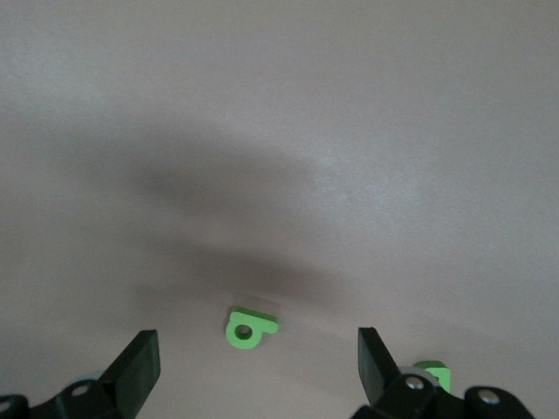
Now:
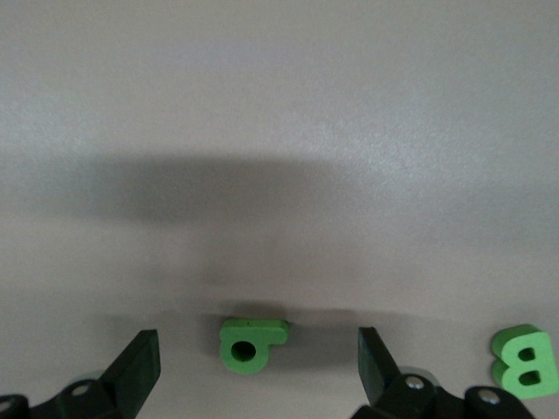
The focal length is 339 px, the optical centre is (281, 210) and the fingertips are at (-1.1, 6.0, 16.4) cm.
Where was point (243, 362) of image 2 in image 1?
[240, 339]
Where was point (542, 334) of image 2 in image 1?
[446, 370]
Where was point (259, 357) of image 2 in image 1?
[253, 339]
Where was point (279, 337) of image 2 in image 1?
[271, 327]
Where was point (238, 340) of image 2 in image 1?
[241, 323]
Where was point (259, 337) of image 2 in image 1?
[255, 324]
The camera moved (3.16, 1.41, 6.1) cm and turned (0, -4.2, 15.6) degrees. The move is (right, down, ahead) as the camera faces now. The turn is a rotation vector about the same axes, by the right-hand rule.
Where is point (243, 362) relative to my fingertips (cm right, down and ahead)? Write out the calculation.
In image 1: (240, 339)
Lens distortion: small
With the camera's turn undone = (240, 339) rotated by (0, 4.2, -15.6) degrees = (301, 342)
Disparity in x = 301 - 243 = 58 px
Pixels from centre = 301 - 281 = 20 px
Depth = (focal length * move right - pixels from centre * move ahead) / disparity = (339 * 3.16 - 20 * 6.1) / 58 = (1071.24 - 122) / 58 = 949.24 / 58 = 16.4 cm
Right of the camera = (x - centre x) * depth / focal length = (243 - 281) * 16.4 / 339 = -1.8 cm
Down from the camera = (y - centre y) * depth / focal length = (362 - 210) * 16.4 / 339 = 7.4 cm
Offset = (right, down, depth) - fingertips = (-1.8, 7.4, 16.4) - (-1.1, 6.0, 16.4) = (-0.7, 1.4, 0.0) cm
Between the fingers? maybe
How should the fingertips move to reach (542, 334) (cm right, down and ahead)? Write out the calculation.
In image 1: (446, 370)
Lens distortion: small
With the camera's turn undone = (446, 370) rotated by (0, 4.2, -15.6) degrees = (517, 321)
Disparity in x = 517 - 542 = -25 px
Pixels from centre = 517 - 281 = 236 px
Depth = (focal length * move right - pixels from centre * move ahead) / disparity = (339 * 3.16 - 236 * 6.1) / (-25) = (1071.24 - 1439.6) / (-25) = -368.36 / (-25) = 14.7 cm
Right of the camera ≈ 11.5 cm
Down from the camera ≈ 5.5 cm
Offset = (right, down, depth) - fingertips = (11.5, 5.5, 14.7) - (-1.1, 6.0, 16.4) = (12.6, -0.5, -1.7) cm
Between the fingers? no
